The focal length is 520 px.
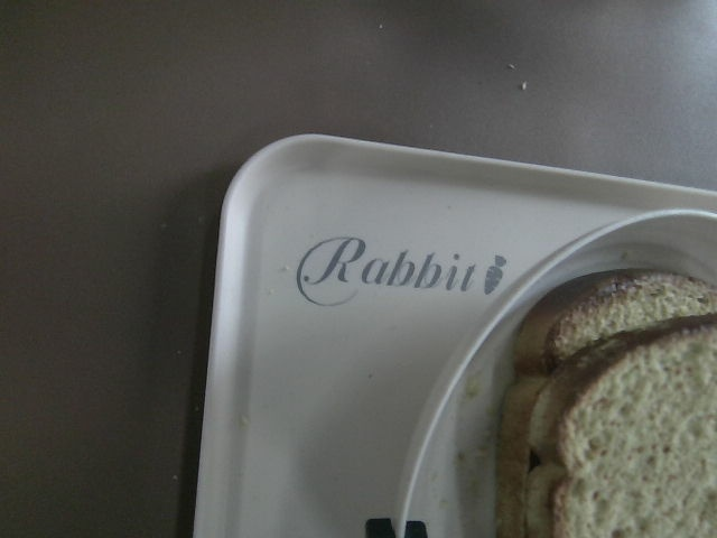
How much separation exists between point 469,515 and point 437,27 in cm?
20.2

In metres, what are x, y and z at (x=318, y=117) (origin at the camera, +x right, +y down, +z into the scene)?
(-0.017, -0.065, 0.219)

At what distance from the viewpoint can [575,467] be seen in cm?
14.9

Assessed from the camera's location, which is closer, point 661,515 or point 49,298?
point 661,515

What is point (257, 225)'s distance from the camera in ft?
0.683

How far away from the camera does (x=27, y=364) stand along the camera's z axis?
0.613ft

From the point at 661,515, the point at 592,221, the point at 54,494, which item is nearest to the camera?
the point at 661,515

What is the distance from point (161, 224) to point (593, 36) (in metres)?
0.221

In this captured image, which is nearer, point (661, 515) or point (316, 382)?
point (661, 515)

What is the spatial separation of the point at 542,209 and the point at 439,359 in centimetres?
8.4

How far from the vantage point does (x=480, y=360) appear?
17.1cm

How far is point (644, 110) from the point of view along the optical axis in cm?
25.8

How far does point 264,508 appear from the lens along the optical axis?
0.199 meters

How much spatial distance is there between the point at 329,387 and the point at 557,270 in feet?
0.318

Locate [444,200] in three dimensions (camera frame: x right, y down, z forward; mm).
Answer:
(37, -31, 227)

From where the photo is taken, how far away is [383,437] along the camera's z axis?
0.694ft

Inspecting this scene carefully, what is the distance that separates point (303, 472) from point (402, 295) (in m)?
0.081

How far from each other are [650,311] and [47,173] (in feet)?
0.721

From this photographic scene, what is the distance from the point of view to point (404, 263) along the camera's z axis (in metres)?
0.220

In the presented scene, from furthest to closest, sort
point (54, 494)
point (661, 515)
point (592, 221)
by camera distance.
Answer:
point (592, 221) > point (54, 494) > point (661, 515)

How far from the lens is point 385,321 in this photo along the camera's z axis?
0.709ft

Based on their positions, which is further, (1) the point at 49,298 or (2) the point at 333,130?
(2) the point at 333,130

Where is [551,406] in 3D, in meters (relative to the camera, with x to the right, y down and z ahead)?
(0.057, 0.040, 0.155)
